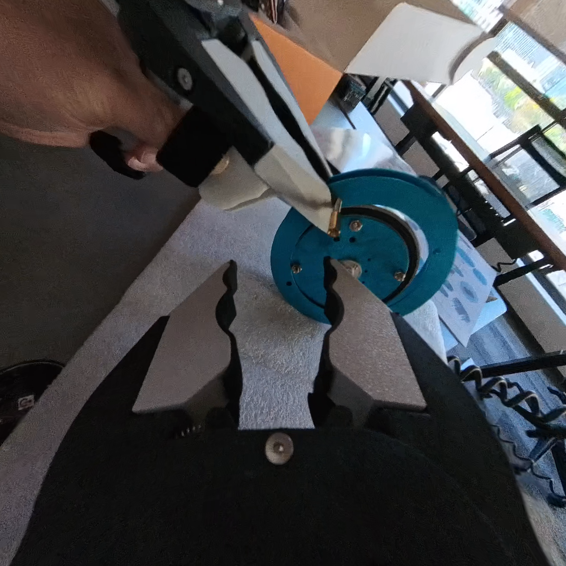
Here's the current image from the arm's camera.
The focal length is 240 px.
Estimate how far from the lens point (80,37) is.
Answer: It's roughly 9.1 centimeters from the lens.
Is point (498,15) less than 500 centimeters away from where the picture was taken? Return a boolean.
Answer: True
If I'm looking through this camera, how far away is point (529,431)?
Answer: The camera is 143.7 centimeters from point (529,431).
